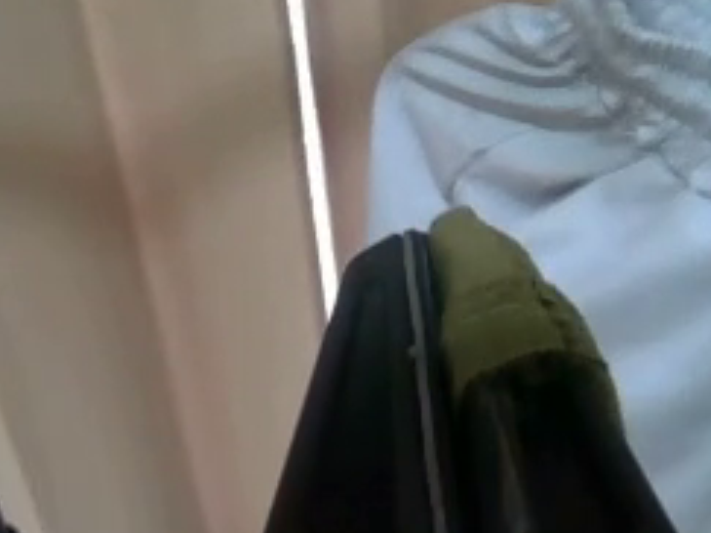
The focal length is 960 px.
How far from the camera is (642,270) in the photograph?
32.7 cm

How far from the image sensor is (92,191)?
573 millimetres

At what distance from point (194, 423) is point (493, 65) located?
41.1cm

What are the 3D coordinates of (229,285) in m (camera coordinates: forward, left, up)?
(0.636, 0.085, -0.013)

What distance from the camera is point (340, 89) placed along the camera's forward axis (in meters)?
0.571

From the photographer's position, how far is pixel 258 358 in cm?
66.4

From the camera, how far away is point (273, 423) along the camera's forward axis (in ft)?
2.299

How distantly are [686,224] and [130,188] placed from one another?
1.213 ft

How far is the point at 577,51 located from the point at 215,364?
409mm

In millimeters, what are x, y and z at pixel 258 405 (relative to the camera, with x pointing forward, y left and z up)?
(686, 71, -102)

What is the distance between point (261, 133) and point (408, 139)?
193mm

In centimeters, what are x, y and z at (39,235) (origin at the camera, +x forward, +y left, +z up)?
(58.0, 19.4, 1.8)

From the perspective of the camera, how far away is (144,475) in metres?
0.685

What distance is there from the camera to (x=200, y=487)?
0.711 m

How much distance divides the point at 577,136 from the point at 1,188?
36.8 centimetres

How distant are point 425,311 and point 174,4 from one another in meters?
0.464

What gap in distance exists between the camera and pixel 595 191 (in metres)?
0.333

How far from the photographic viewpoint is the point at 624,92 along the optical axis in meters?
0.314
